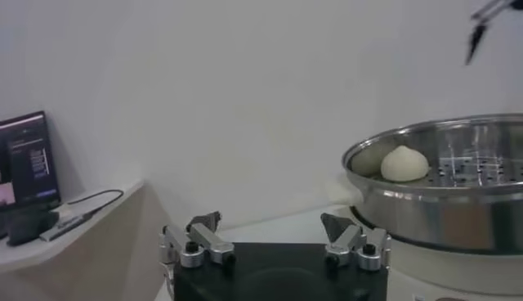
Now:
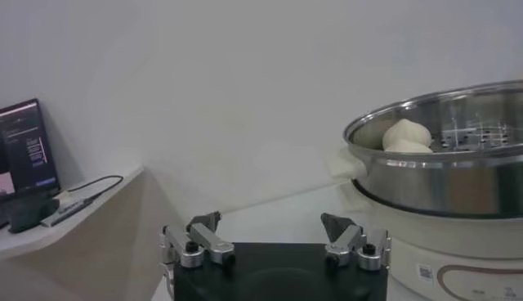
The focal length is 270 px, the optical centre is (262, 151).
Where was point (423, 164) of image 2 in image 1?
[419, 197]
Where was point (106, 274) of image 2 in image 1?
[101, 288]
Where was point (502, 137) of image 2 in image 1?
[498, 168]
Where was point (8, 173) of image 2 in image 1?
[9, 183]
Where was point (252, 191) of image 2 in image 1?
[251, 209]
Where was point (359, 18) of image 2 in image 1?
[361, 44]
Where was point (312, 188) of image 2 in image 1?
[311, 208]
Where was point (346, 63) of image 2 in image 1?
[347, 87]
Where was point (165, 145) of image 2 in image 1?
[166, 160]
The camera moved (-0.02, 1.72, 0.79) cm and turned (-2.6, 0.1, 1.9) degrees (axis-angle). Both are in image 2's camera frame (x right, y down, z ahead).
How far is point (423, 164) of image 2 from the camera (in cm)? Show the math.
In image 1: (419, 197)
Lens distortion: small
With the camera's turn undone = (419, 197) rotated by (2.6, -0.1, -1.9) degrees = (419, 179)
Disparity in y = 179 - 164 = 15 px
Pixels from centre = 179 - 151 = 28 px
Depth = (focal length · move down - pixels from centre · move ahead) / disparity = (270 · 1.72 - 28 · 0.79) / 15 = (464.4 - 22.12) / 15 = 442.28 / 15 = 29.5 cm
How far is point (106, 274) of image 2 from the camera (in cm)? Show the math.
In image 1: (101, 288)
Lens distortion: small
With the camera's turn undone = (101, 288) rotated by (2.6, -0.1, -1.9) degrees = (108, 278)
Disparity in y = 278 - 274 = 4 px, too small to triangulate
Estimated depth ≈ 86.9 cm
